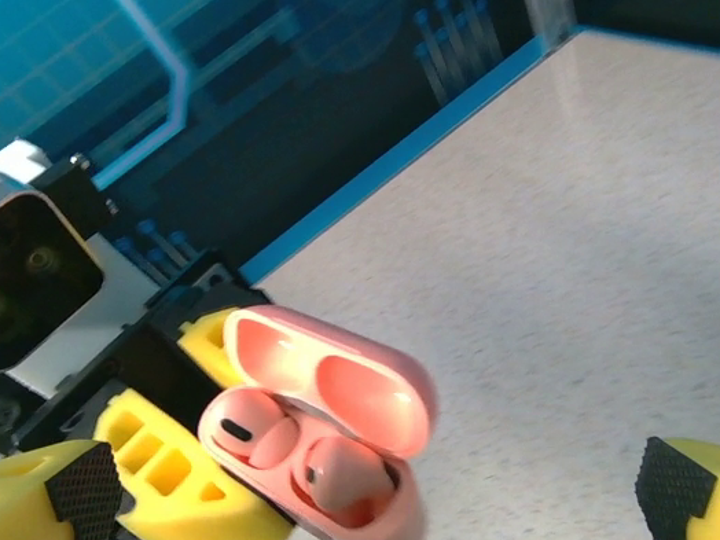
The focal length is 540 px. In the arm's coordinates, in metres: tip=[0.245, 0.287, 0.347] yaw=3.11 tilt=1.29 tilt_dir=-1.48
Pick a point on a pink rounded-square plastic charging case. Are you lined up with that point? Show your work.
Pink rounded-square plastic charging case: at (346, 385)
Going straight down, the gripper lands at: (424, 514)
Gap right in the picture: about -0.010 m
Gap up in the picture: about 0.025 m
Picture right, in the arm's axes = (cos(yaw), sin(yaw)) = (cos(3.11), sin(3.11)) = (-1.000, 0.032)
Picture up, in the arm's axes = (-sin(yaw), cos(yaw)) = (-0.032, -1.000)
Move = gap right * picture right + gap up * picture up = -0.010 * (-1.000, 0.032) + 0.025 * (-0.032, -1.000) = (0.009, -0.025) m
Goal = tip + move = (0.245, 0.287) + (0.009, -0.025) = (0.254, 0.262) m
Distance to move = sqrt(0.009^2 + (-0.025)^2) = 0.027 m
Lined up (within 0.02 m)? 0.027 >= 0.02, so no
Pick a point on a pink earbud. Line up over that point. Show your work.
Pink earbud: at (346, 473)
Going straight down, the gripper lands at: (424, 514)
Gap right in the picture: about -0.012 m
Gap up in the picture: about 0.007 m
Picture right, in the arm's axes = (cos(yaw), sin(yaw)) = (cos(3.11), sin(3.11)) = (-1.000, 0.032)
Picture up, in the arm's axes = (-sin(yaw), cos(yaw)) = (-0.032, -1.000)
Move = gap right * picture right + gap up * picture up = -0.012 * (-1.000, 0.032) + 0.007 * (-0.032, -1.000) = (0.012, -0.007) m
Goal = tip + move = (0.245, 0.287) + (0.012, -0.007) = (0.257, 0.280) m
Distance to move = sqrt(0.012^2 + (-0.007)^2) = 0.014 m
Already lined up (within 0.02 m)? 0.014 < 0.02, so yes
